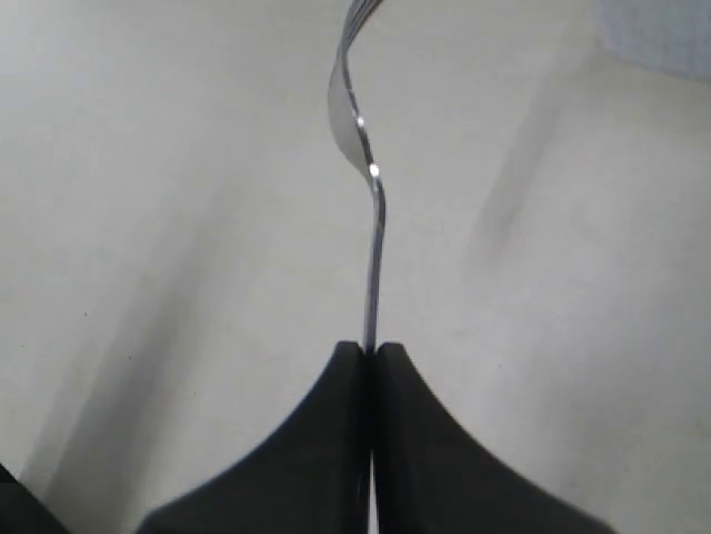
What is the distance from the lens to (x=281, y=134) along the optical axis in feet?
1.050

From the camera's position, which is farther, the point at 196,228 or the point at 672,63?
the point at 196,228

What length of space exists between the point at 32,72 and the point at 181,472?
33.4 centimetres

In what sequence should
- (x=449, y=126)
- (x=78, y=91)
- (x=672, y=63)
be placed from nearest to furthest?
1. (x=672, y=63)
2. (x=449, y=126)
3. (x=78, y=91)

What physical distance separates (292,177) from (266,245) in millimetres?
41

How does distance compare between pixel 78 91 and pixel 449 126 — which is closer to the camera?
pixel 449 126

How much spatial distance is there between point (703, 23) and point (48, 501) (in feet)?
1.379

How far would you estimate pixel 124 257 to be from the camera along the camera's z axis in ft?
1.164

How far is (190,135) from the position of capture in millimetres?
351

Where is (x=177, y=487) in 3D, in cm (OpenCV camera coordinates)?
(-9.7, 13.2, 30.3)

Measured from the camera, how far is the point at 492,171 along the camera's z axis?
261 mm

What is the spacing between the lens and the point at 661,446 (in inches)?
8.28

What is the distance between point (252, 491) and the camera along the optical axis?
0.062 m

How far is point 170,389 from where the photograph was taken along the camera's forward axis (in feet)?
1.045

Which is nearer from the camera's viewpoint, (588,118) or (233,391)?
(588,118)

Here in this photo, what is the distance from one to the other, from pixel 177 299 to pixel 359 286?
12.0 cm

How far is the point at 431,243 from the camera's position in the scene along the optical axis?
0.267 metres

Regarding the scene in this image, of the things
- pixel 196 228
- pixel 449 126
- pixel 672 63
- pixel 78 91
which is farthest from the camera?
pixel 78 91

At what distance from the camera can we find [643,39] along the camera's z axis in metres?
0.220

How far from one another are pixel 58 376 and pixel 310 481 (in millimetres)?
355

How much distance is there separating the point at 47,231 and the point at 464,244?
11.90 inches

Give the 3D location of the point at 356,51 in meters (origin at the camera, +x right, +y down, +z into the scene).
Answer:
(0.001, -0.109, 0.309)

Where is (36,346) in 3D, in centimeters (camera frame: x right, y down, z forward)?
(-21.6, 6.8, 37.5)
